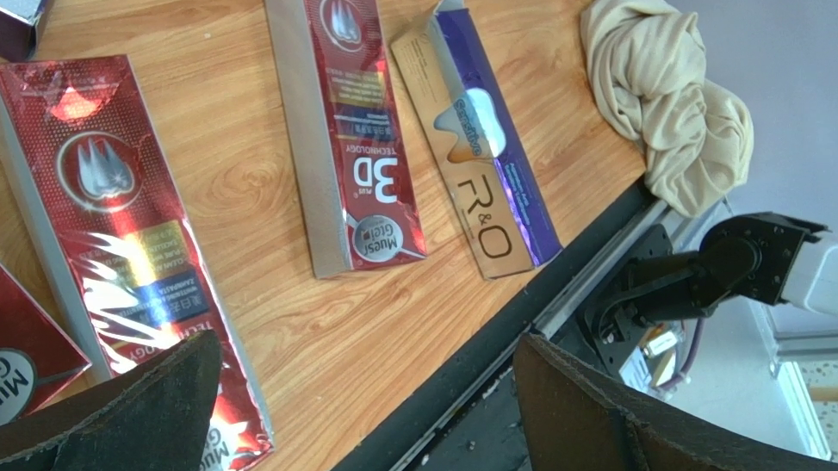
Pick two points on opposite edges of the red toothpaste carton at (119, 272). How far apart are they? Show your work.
Physical size ≈ 6.0 cm
Opposite edges: (58, 297), (196, 242)
Size in the image = √((196 - 58)² + (297 - 242)²) = 149 px
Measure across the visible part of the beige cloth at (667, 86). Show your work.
Physical size ≈ 10.9 cm
Opposite edges: (606, 119), (705, 66)
Size in the image = √((705 - 606)² + (119 - 66)²) = 112 px
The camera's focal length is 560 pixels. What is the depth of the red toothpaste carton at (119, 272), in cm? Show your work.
Distance = focal length × physical size / size in the image = 560 × 6.0 / 149 = 22.6 cm
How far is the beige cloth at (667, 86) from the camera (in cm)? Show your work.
Distance = focal length × physical size / size in the image = 560 × 10.9 / 112 = 54.5 cm
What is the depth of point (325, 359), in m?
0.331
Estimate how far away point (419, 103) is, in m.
0.403
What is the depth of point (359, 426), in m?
0.338
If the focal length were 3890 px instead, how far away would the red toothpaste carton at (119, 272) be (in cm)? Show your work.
Distance = focal length × physical size / size in the image = 3890 × 6.0 / 149 = 156.6 cm
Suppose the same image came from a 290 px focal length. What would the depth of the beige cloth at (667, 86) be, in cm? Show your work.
Distance = focal length × physical size / size in the image = 290 × 10.9 / 112 = 28.2 cm
